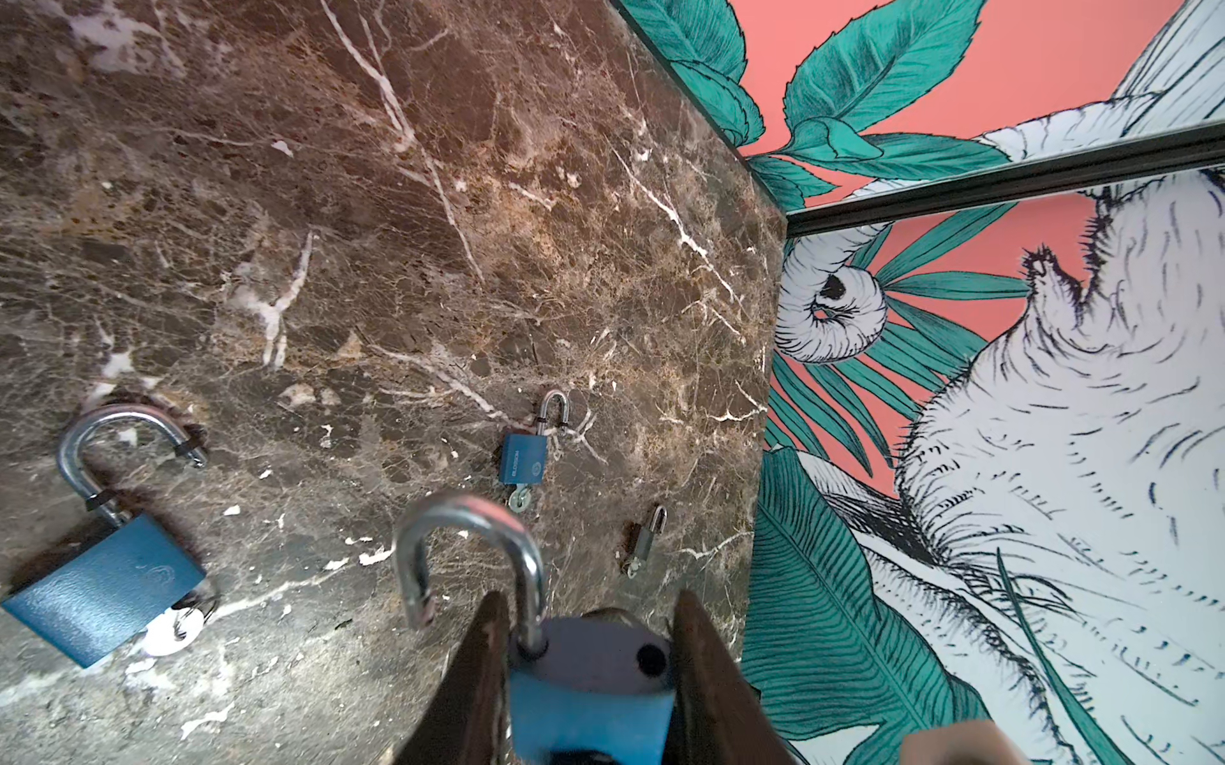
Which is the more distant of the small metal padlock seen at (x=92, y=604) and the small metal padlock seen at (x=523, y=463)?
the small metal padlock seen at (x=523, y=463)
